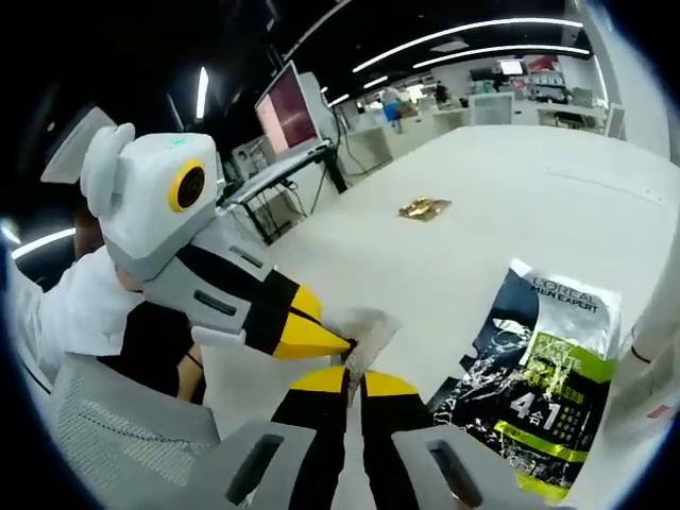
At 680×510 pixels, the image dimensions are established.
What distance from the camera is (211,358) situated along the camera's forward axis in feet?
0.777

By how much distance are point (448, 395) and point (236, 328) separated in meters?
0.131

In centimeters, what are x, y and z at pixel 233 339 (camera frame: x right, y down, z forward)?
(-6.4, 3.9, 10.2)

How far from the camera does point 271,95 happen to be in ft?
1.620

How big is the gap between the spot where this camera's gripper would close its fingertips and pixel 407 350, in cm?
4.3

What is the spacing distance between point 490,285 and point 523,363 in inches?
3.17

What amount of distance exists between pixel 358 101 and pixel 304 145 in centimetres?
503.8

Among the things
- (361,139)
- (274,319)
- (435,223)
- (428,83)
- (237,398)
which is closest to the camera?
(274,319)

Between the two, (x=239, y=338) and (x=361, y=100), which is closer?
(x=239, y=338)

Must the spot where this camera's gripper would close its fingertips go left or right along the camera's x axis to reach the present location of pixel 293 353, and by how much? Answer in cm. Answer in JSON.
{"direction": "left", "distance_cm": 4.6}

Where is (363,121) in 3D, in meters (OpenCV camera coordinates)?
(0.148, -2.097, 2.810)

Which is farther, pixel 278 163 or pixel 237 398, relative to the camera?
pixel 278 163

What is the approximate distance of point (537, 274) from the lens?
148 mm

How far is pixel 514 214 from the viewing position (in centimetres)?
22.2

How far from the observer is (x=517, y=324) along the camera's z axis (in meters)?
0.125

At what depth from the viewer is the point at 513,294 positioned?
0.473 ft

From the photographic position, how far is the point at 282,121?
1.781 feet

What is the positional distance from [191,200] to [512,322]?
0.710ft

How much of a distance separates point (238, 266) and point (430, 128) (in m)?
2.601

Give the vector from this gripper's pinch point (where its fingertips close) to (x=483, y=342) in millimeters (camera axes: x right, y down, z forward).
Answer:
(79, -1, 2)

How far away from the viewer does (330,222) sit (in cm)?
41.6

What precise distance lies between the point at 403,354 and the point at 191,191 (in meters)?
0.173

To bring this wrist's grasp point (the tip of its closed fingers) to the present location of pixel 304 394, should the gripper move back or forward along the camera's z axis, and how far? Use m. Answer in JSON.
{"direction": "back", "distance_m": 0.052}

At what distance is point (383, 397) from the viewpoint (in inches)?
2.94

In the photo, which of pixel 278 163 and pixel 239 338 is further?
pixel 278 163

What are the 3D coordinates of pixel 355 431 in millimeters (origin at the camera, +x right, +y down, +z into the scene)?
(1, 112, 120)

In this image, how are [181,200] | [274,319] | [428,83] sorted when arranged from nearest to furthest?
1. [181,200]
2. [274,319]
3. [428,83]
